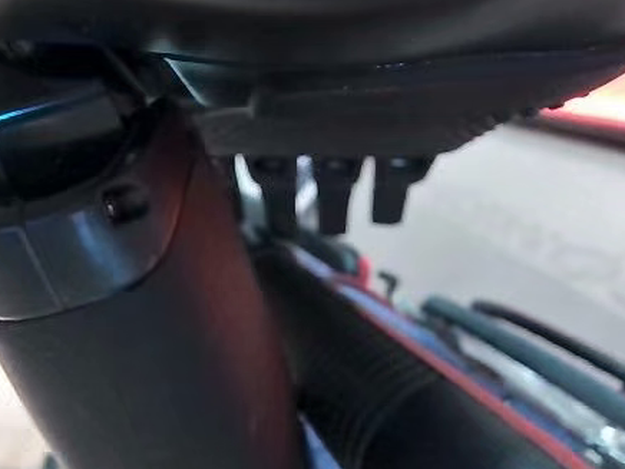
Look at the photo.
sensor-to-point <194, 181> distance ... 6.1 centimetres
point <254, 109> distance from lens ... 7.2 centimetres
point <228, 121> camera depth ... 7.7 centimetres
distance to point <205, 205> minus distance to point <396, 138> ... -2.0 centimetres
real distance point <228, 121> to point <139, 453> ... 5.6 centimetres
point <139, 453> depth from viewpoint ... 6.3 centimetres
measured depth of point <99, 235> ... 5.2 centimetres
